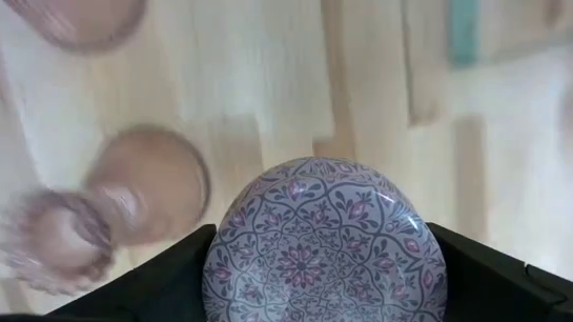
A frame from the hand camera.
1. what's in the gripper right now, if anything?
a rounded lavender object with a floral pattern
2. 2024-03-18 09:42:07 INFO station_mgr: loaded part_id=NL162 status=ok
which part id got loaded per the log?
NL162
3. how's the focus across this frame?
The nearest object is fairly sharp, but the background is blurry.
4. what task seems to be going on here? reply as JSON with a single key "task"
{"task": "moving a held object over a tabletop"}
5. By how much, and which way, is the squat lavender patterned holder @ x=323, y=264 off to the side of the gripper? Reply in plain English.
For the squat lavender patterned holder @ x=323, y=264: 0.3 cm to the left.
